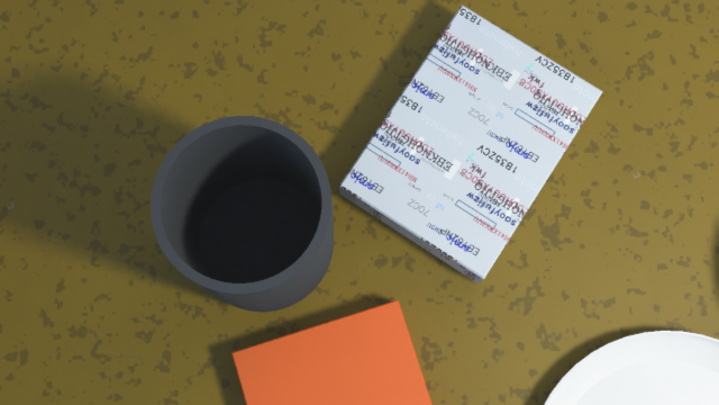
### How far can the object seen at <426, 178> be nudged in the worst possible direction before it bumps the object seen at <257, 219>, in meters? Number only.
0.009

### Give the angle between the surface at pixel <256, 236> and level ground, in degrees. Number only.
0

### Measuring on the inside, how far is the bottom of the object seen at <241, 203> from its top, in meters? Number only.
0.088

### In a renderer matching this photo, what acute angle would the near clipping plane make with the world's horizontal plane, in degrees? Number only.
11

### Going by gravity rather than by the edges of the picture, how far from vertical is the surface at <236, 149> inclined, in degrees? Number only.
0

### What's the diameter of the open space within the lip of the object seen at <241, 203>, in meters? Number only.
0.060

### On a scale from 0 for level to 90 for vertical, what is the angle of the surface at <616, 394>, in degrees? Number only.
0

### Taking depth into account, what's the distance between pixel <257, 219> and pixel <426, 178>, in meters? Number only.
0.081

